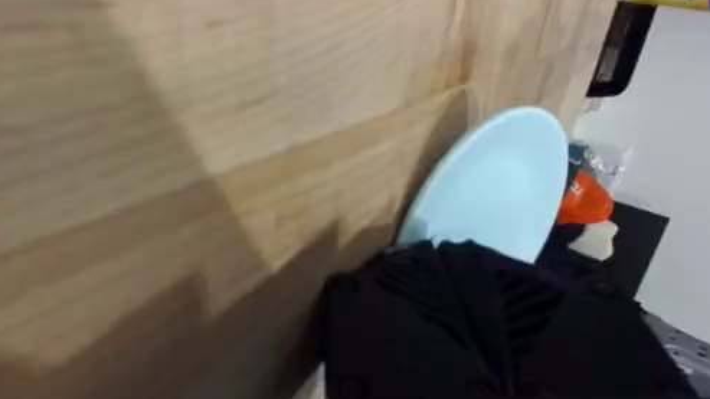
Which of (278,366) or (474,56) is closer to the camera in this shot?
(278,366)

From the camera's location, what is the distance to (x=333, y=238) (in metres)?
0.148

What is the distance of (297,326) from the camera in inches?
5.69

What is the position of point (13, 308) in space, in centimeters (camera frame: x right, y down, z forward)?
(-4.2, 1.4, 6.2)

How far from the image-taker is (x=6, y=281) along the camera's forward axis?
6.0 cm

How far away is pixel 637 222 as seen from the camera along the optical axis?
2.155 m

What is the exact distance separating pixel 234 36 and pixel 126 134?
0.025m

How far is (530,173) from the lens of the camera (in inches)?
9.19

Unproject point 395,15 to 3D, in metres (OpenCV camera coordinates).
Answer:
(0.010, -0.047, 0.138)

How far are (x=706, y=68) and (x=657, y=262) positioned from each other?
739 mm

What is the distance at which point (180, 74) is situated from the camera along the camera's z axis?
75 mm

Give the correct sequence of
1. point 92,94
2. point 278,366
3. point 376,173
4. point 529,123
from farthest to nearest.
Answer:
point 529,123 > point 376,173 > point 278,366 > point 92,94

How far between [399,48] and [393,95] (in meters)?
0.014

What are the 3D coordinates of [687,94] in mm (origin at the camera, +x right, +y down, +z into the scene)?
(1185, -375, 1993)

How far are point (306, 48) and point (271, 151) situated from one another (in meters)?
0.021

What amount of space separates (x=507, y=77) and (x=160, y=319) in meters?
0.260

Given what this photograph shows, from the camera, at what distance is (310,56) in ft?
0.349

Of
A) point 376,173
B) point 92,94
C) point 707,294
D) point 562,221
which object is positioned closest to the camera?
point 92,94

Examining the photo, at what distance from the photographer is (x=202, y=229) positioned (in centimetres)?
9.2

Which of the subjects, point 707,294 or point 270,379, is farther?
point 707,294

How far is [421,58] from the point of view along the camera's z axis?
0.166 meters

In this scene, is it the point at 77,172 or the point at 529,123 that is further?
the point at 529,123
